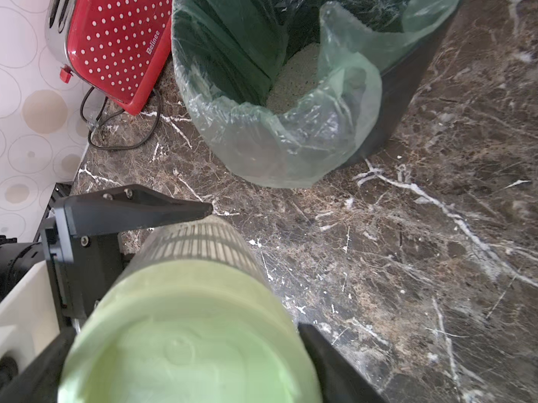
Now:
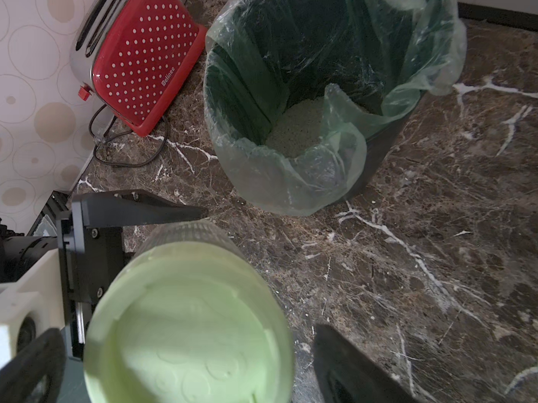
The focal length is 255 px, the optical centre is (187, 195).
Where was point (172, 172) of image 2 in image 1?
[169, 149]
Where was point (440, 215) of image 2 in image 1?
[486, 164]
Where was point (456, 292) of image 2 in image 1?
[509, 256]
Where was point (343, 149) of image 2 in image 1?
[349, 91]
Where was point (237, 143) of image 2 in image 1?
[213, 103]
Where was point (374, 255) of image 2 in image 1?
[402, 220]
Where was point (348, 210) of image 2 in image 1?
[368, 171]
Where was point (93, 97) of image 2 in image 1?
[76, 77]
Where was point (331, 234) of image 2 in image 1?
[349, 200]
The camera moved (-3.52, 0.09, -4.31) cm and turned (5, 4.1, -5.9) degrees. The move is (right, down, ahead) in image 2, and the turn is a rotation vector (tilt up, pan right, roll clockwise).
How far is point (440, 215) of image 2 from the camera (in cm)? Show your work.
In image 1: (486, 164)
Lens distortion: small
With the camera's turn undone = (486, 164) rotated by (-5, -4.1, 5.9) degrees = (446, 215)
Shift in x = 446 - 440 = 6 px, too small to triangulate
Depth by eye: about 34.9 cm
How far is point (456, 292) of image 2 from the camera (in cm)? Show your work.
In image 1: (509, 256)
Lens distortion: small, but non-square pixels can throw off triangulation
Depth by eye: about 32.5 cm
